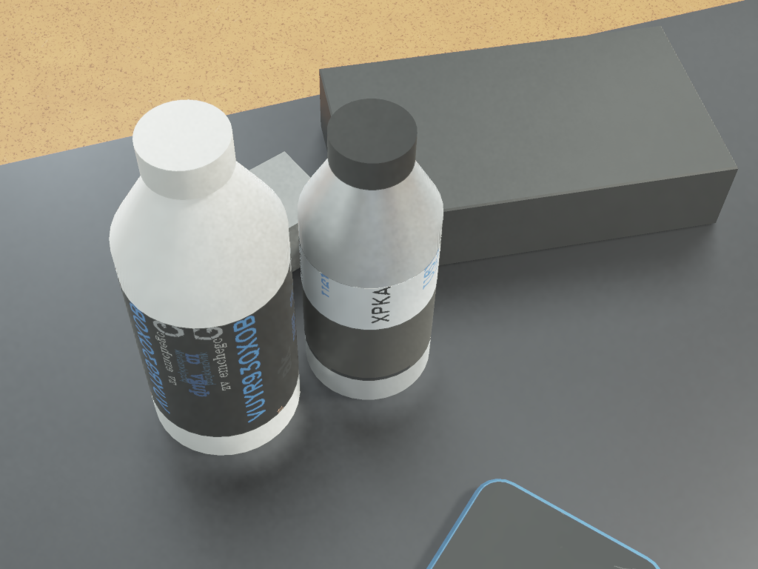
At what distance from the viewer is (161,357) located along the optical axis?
384mm

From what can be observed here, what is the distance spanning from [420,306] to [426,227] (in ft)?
0.133

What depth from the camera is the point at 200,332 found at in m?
0.364

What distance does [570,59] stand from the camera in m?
0.519

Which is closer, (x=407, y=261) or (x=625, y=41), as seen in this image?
(x=407, y=261)

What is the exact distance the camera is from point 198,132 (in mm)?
333

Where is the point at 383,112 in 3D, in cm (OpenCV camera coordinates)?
(0.2, -5.8, 36.7)

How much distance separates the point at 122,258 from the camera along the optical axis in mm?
356

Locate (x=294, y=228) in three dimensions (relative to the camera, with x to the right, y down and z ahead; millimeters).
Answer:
(-36, -24, 467)

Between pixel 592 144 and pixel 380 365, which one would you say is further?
pixel 592 144

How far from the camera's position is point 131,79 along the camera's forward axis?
1.635m

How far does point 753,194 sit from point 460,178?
15.2 centimetres

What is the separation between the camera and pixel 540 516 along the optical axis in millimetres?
412

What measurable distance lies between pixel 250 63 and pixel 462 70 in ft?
3.919

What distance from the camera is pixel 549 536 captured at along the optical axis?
1.337ft

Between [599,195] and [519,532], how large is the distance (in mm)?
154

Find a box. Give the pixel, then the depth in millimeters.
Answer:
(552, 139), 488 millimeters

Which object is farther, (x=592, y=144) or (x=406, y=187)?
(x=592, y=144)
